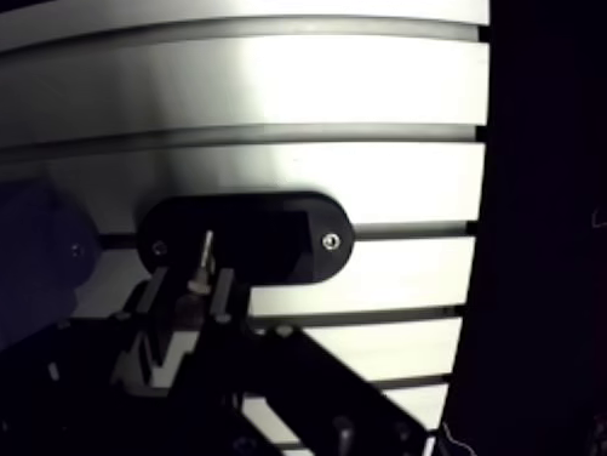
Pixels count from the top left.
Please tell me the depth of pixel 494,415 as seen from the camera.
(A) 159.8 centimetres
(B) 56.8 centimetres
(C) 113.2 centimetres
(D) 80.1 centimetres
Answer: (A) 159.8 centimetres
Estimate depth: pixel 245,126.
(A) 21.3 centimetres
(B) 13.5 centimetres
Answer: (A) 21.3 centimetres
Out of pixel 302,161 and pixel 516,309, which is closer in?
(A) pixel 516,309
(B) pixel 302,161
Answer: (B) pixel 302,161
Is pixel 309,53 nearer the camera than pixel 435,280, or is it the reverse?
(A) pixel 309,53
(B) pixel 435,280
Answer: (A) pixel 309,53
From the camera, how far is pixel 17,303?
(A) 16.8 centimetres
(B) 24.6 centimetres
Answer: (A) 16.8 centimetres
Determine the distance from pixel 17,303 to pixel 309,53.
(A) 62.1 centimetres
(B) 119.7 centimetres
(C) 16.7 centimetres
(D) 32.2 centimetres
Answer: (C) 16.7 centimetres
